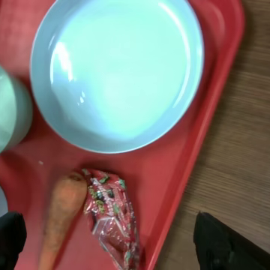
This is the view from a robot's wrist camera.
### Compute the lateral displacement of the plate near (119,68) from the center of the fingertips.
Best guess: 0.4in right.

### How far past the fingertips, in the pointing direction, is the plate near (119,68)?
That'd be 7.8in.

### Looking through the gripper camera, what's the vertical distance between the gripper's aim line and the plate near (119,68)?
Approximately 1.0in up.

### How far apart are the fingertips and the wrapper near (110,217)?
7.1in from the fingertips.

